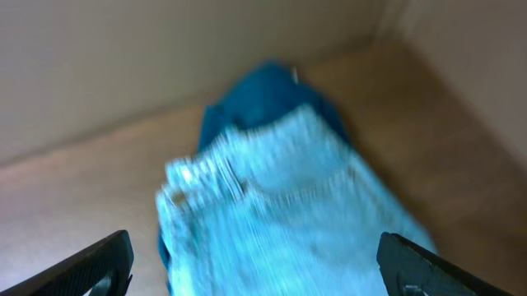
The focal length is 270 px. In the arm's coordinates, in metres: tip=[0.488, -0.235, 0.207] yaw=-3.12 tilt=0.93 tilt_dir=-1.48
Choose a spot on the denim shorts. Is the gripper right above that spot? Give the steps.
Denim shorts: at (278, 209)
Spot straight below the gripper: (280, 275)
Gap right in the picture ≈ 0.000 m
Gap up in the picture ≈ 0.065 m
Picture right, in the arm's axes = (cos(yaw), sin(yaw)) = (cos(-3.12), sin(-3.12)) = (-1.000, -0.022)
Picture up, in the arm's axes = (-sin(yaw), cos(yaw)) = (0.022, -1.000)
Move = gap right × picture right + gap up × picture up = 0.000 × (-1.000, -0.022) + 0.065 × (0.022, -1.000) = (0.001, -0.065) m
Target = tip + move = (0.488, -0.235) + (0.001, -0.065) = (0.489, -0.300) m
Length of the move = √(0.001² + (-0.065)²) = 0.065 m
Lined up (within 0.02 m)? 0.065 ≥ 0.02, so no
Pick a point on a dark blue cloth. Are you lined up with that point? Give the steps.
Dark blue cloth: at (266, 94)
Spot straight below the gripper: (280, 275)
Gap right in the picture ≈ -0.011 m
Gap up in the picture ≈ 0.215 m
Picture right, in the arm's axes = (cos(yaw), sin(yaw)) = (cos(-3.12), sin(-3.12)) = (-1.000, -0.022)
Picture up, in the arm's axes = (-sin(yaw), cos(yaw)) = (0.022, -1.000)
Move = gap right × picture right + gap up × picture up = -0.011 × (-1.000, -0.022) + 0.215 × (0.022, -1.000) = (0.016, -0.215) m
Target = tip + move = (0.488, -0.235) + (0.016, -0.215) = (0.504, -0.450) m
Length of the move = √(0.016² + (-0.215)²) = 0.216 m
Lined up (within 0.02 m)? 0.216 ≥ 0.02, so no
